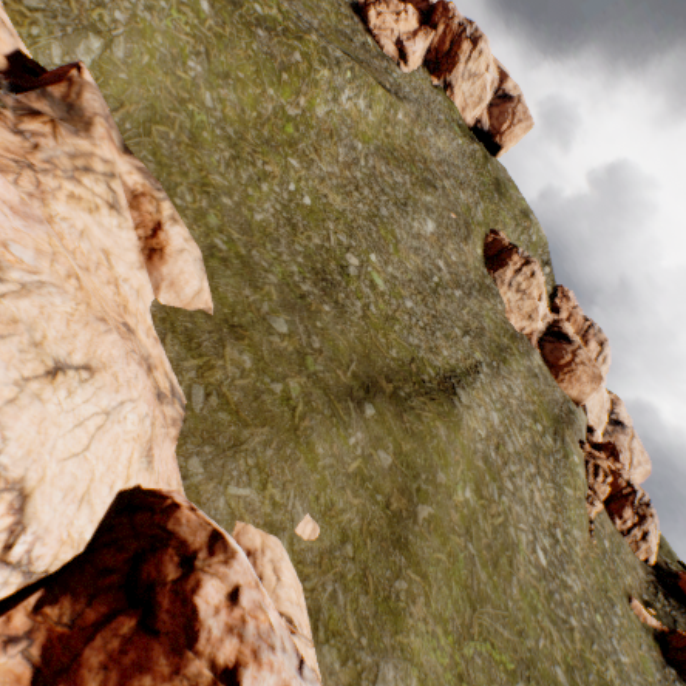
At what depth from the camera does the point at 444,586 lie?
23495 mm

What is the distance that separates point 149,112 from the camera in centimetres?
2691

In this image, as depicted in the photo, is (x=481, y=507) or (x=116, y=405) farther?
(x=481, y=507)

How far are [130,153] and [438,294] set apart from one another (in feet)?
99.4

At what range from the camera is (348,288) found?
34.5m

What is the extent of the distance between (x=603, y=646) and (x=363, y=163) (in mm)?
43029

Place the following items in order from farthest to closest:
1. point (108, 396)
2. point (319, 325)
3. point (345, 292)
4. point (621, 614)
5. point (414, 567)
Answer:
point (621, 614) → point (345, 292) → point (319, 325) → point (414, 567) → point (108, 396)

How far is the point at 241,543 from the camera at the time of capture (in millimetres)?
16874

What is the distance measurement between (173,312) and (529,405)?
3581cm

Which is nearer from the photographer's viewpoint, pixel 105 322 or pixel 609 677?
pixel 105 322

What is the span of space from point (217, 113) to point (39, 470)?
2896 cm

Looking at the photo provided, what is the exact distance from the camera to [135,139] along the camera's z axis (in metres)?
25.7

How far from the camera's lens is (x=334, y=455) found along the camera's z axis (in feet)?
75.3

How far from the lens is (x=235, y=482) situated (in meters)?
18.1

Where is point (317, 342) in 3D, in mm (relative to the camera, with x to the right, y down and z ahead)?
(-1315, -117, 27645)

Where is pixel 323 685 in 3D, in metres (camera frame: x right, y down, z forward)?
(-0.52, 10.60, 16.13)

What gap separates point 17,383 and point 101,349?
7.32 ft

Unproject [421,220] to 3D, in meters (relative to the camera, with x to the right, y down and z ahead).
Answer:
(8.32, -12.98, 50.70)

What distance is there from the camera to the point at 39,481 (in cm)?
971

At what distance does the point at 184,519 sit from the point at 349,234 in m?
30.9

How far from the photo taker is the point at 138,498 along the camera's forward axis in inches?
478

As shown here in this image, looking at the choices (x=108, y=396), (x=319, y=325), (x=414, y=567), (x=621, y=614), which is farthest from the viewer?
(x=621, y=614)

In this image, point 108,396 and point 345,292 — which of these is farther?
point 345,292
